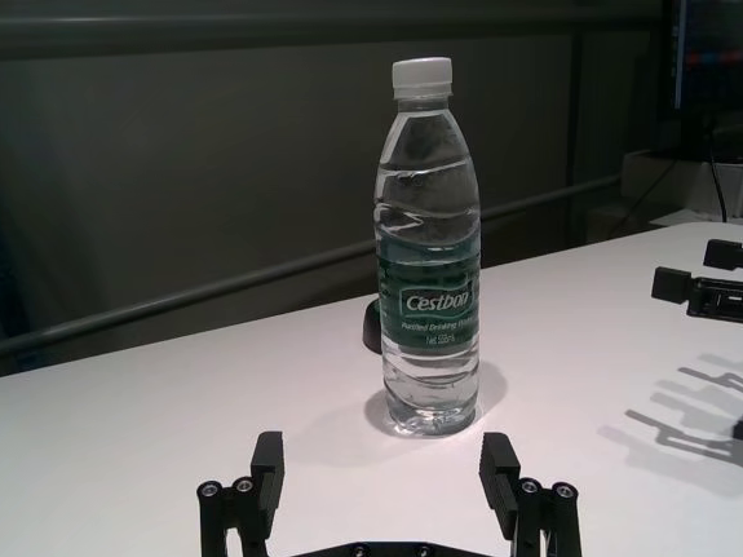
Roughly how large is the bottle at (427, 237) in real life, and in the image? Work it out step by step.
Physical size ≈ 21.3 cm
Edges: (420, 58), (436, 434)
Apparent size = √((436 − 420)² + (434 − 58)²) = 376 px
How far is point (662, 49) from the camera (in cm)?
76.7
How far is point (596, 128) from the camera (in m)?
1.143
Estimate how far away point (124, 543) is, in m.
0.258
